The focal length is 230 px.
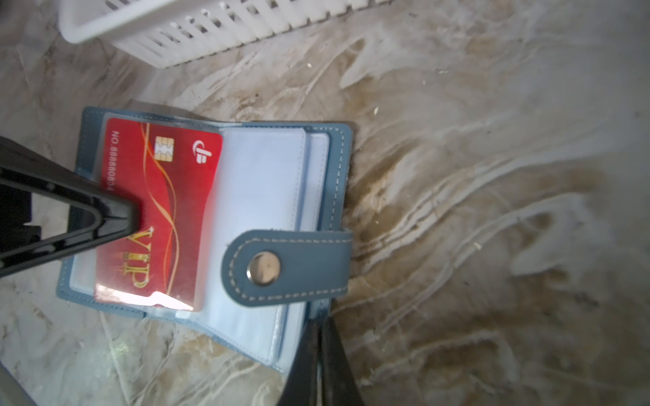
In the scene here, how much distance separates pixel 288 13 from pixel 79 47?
0.658ft

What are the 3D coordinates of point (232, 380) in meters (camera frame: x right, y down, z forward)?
(-0.044, 0.083, 0.113)

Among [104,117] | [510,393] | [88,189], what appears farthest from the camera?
[104,117]

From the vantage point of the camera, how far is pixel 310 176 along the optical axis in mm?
96

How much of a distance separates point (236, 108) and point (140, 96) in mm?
83

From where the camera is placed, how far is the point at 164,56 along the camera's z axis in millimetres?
134

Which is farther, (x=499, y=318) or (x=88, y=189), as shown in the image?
(x=88, y=189)

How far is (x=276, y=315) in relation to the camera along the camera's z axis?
95mm

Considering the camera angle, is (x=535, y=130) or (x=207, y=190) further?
(x=207, y=190)

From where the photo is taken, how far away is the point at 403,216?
90mm

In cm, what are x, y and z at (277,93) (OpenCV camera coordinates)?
(-2.2, -5.1, 11.5)

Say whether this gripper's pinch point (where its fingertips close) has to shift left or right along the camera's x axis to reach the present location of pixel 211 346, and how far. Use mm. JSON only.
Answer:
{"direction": "left", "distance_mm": 56}

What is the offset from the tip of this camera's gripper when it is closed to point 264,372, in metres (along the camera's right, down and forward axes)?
(-0.025, 0.025, 0.012)

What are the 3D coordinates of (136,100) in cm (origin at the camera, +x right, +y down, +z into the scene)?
(-12.4, -6.4, 15.3)

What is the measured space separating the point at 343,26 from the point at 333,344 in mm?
124

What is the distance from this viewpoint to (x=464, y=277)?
0.08 meters

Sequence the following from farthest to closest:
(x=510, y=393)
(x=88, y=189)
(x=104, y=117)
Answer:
(x=104, y=117), (x=88, y=189), (x=510, y=393)

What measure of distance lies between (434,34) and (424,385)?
0.413ft

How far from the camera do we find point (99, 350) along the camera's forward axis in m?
0.15

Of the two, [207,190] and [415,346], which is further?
[207,190]

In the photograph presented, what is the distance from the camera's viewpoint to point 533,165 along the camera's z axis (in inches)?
3.02

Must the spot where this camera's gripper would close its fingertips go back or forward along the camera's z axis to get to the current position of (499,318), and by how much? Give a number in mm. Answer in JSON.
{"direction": "back", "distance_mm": 17}

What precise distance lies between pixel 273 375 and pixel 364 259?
2.63 inches

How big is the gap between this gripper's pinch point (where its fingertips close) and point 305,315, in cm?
0.8

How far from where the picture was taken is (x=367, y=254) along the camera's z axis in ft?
0.31

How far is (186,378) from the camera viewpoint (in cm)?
12.3

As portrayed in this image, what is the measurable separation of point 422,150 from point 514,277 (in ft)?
0.17
